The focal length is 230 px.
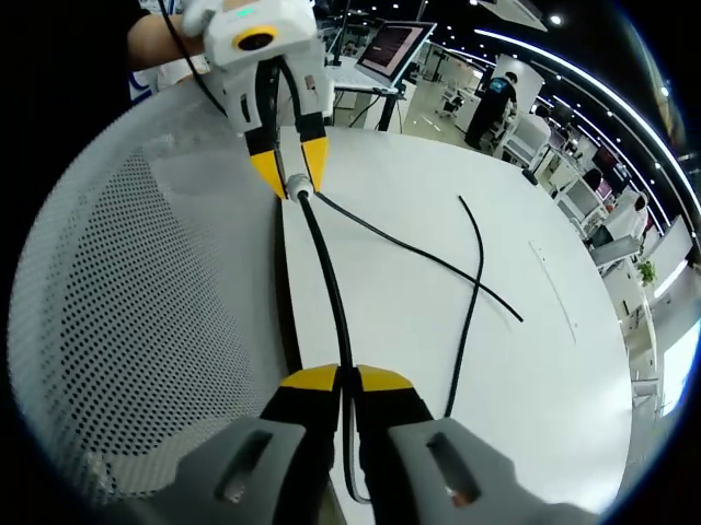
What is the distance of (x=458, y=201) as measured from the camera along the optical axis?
18.46 inches

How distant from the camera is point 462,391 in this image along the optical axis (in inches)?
9.34

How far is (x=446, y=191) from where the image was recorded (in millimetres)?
479

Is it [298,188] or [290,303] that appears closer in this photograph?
[298,188]

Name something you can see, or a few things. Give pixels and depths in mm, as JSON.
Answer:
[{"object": "gland", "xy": [292, 186], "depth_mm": 167}]

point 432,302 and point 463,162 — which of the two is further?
point 463,162

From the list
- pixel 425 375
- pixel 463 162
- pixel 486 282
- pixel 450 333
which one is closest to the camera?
pixel 425 375

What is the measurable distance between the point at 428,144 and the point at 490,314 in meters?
0.562

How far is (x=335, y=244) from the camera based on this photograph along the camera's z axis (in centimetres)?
32.6

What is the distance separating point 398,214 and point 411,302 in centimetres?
16.8

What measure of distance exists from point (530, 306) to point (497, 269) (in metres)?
0.104

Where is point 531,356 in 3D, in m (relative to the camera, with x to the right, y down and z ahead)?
(0.306, 0.152, 0.281)

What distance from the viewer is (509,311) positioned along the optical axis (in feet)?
1.053

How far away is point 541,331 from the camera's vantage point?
314 mm

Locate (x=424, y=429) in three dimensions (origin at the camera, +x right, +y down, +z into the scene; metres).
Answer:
(0.022, 0.048, 0.054)

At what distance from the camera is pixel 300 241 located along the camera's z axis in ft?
1.039

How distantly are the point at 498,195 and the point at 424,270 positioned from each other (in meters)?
0.454

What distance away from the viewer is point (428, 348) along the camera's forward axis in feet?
0.866
